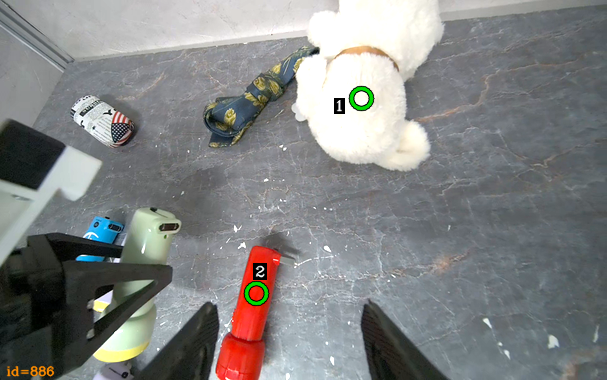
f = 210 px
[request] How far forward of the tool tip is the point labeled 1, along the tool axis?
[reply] Something like 148 millimeters.
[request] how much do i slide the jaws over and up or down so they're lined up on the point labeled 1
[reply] Translate 62 millimeters to the right and 71 millimeters up.
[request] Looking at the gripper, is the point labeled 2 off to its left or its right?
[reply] My answer: left.
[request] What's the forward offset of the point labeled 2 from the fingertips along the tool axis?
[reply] I'd say 93 millimeters.
